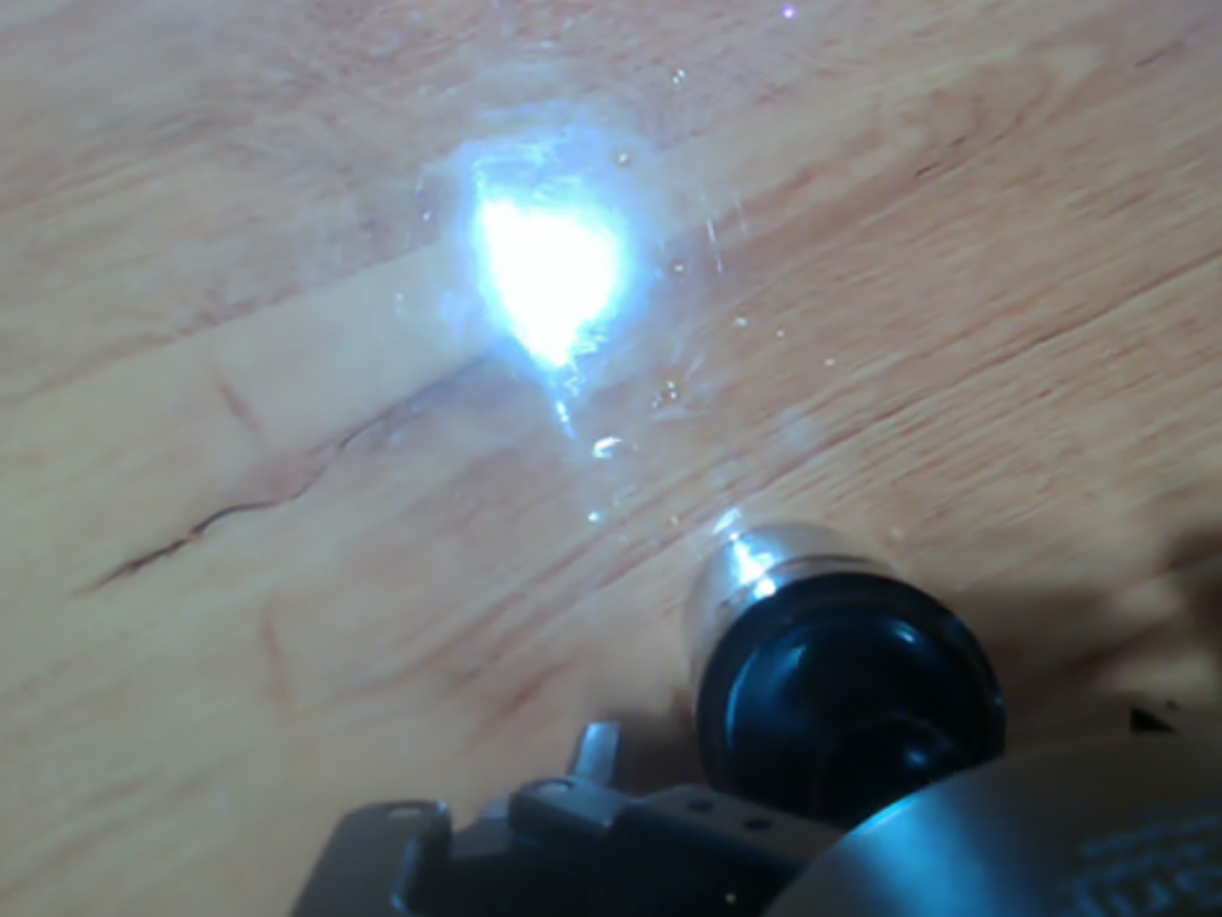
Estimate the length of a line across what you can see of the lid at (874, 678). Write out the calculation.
Physical span ≈ 6.1 cm
Edges: (703, 763), (970, 632)
Apparent span = √((970 − 703)² + (763 − 632)²) = 297 px
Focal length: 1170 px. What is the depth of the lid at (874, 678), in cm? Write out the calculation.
Depth = focal length × physical span ÷ apparent span = 1170 × 6.1 ÷ 297 = 24.0 cm
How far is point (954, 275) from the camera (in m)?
0.35
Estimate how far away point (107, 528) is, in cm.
35.1
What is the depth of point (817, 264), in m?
0.35
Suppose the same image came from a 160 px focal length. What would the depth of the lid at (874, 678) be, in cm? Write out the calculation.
Depth = focal length × physical span ÷ apparent span = 160 × 6.1 ÷ 297 = 3.3 cm
